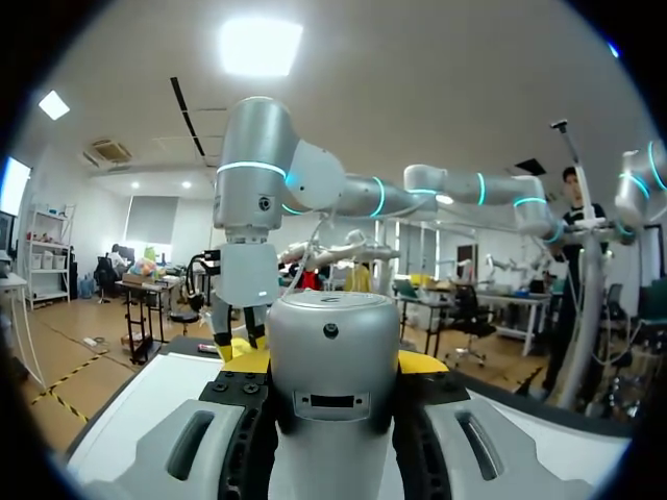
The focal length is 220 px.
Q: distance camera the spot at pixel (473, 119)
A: About 5.6 ft.
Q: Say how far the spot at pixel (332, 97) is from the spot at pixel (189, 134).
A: It's about 6.5 ft.
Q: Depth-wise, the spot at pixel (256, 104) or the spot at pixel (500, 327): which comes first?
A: The spot at pixel (256, 104), it seems.
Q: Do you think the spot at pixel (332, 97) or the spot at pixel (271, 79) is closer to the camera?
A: I'd say the spot at pixel (271, 79).
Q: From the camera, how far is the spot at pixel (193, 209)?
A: 12.7 ft.
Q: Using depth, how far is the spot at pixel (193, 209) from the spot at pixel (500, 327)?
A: That's roughly 20.5 ft.
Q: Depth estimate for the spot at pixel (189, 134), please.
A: The spot at pixel (189, 134) sits about 6.9 ft away.
